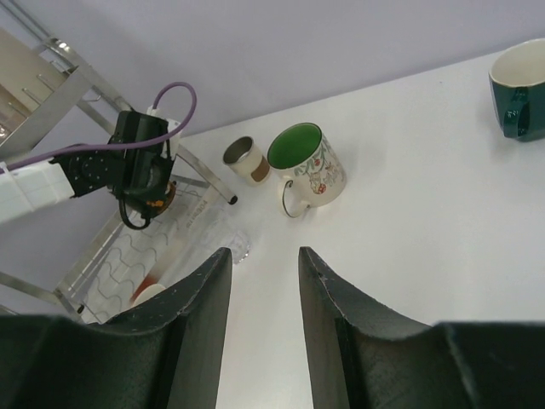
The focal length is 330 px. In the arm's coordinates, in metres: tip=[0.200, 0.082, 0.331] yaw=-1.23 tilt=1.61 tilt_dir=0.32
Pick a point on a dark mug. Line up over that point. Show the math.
Dark mug: pixel (517, 72)
Going straight down, the gripper lands at: (416, 400)
Offset right in the picture ~ 0.239 m
Offset up in the picture ~ 0.315 m
Picture right, in the arm's axes = (cos(yaw), sin(yaw)) = (cos(-1.23), sin(-1.23)) = (0.334, -0.942)
Picture up, in the arm's axes = (-sin(yaw), cos(yaw)) = (0.942, 0.334)
Move = offset right * picture right + offset up * picture up = 0.239 * (0.334, -0.942) + 0.315 * (0.942, 0.334) = (0.377, -0.120) m
Target = tip + move = (0.200, 0.082) + (0.377, -0.120) = (0.577, -0.038) m
Distance to move = sqrt(0.377**2 + (-0.120)**2) = 0.396 m
Lined up to begin with (within 0.02 m)? 0.396 >= 0.02, so no
